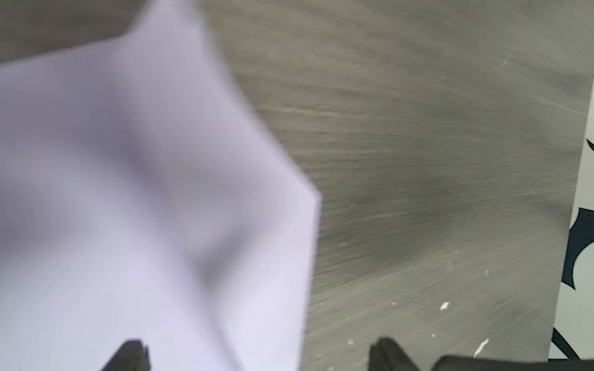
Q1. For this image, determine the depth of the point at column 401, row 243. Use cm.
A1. The point at column 401, row 243 sits about 26.5 centimetres away.

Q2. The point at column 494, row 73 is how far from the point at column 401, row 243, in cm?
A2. They're about 15.7 centimetres apart.

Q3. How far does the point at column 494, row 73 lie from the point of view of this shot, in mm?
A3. 323 millimetres from the camera.

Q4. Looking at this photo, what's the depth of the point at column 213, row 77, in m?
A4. About 0.139 metres.

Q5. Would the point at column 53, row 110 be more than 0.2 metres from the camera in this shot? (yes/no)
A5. no

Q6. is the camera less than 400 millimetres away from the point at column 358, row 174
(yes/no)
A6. yes

